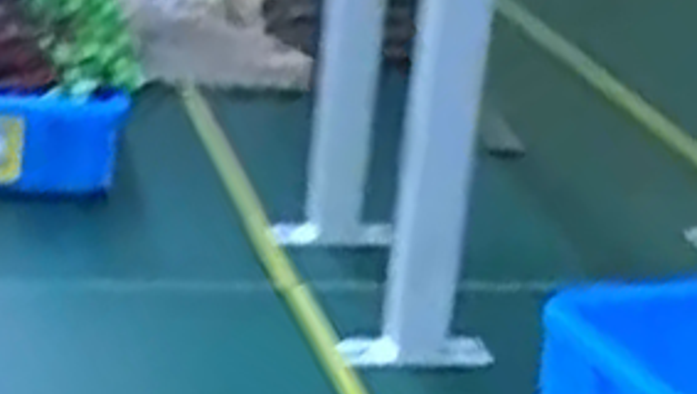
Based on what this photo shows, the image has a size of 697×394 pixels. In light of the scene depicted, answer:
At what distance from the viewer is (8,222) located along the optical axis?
1.202 m

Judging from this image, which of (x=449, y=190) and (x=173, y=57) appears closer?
(x=449, y=190)

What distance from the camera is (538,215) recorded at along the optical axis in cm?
147.3

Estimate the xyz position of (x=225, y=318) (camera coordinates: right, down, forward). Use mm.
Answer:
(-77, 76, 1066)

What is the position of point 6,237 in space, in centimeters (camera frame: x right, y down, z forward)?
(-24.3, 2.9, 120.1)

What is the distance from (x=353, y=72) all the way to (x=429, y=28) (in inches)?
8.34

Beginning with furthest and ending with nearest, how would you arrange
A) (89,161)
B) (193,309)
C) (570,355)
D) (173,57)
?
(173,57)
(89,161)
(193,309)
(570,355)

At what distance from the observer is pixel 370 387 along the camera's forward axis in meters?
1.020

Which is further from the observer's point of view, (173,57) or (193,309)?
(173,57)

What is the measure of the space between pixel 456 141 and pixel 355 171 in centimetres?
21.4

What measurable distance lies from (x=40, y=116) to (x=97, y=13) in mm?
116

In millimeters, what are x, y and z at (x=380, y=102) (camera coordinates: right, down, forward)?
(22, -65, 1166)

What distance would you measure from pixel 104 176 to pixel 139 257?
0.108m

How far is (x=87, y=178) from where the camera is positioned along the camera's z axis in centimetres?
120.8

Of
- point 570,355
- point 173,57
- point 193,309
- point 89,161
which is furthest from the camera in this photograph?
point 173,57

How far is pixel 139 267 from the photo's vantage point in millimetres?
1120

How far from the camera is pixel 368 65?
1.165 metres

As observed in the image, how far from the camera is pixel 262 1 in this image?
62.97 inches

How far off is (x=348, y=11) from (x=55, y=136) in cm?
22.6

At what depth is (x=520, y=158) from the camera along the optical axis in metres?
1.453

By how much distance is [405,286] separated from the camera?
3.357ft

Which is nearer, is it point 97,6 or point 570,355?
point 570,355

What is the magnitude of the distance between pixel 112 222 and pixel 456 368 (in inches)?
11.73
